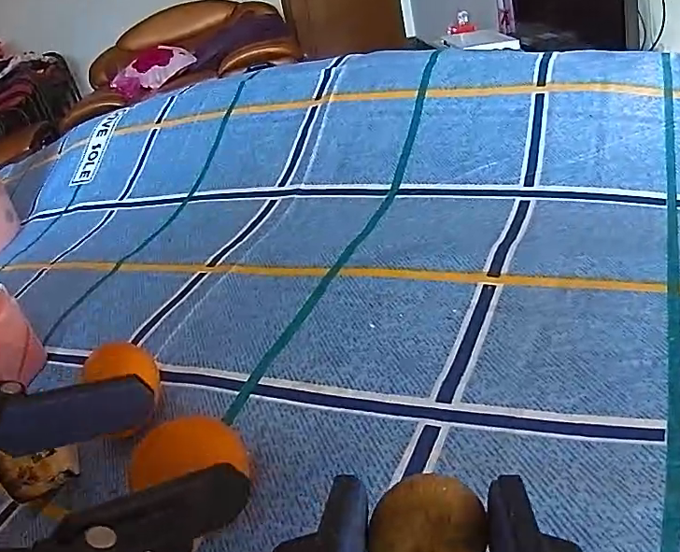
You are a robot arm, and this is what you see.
Q1. Where along the depth axis is the point at column 192, row 43, counting from the camera, in m? Digits only.
A1. 3.451

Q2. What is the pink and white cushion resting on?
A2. The brown leather sofa

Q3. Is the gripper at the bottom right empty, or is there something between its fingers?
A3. There is a round brown object between its fingers.

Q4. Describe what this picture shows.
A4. Dark gripper fingers are near two orange round objects and a brown round one on a blue checked cloth, with a brown leather sofa in the background.

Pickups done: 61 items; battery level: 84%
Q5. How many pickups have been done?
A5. 61 items have been picked up.

